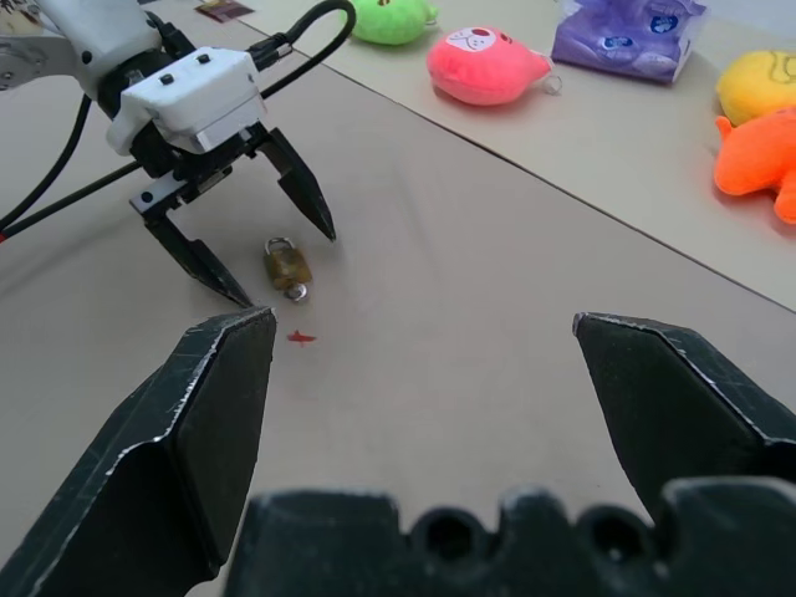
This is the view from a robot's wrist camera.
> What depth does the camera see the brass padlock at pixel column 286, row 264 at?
Looks like 30.8 centimeters.
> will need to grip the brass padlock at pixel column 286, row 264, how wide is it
roughly 2.5 centimeters
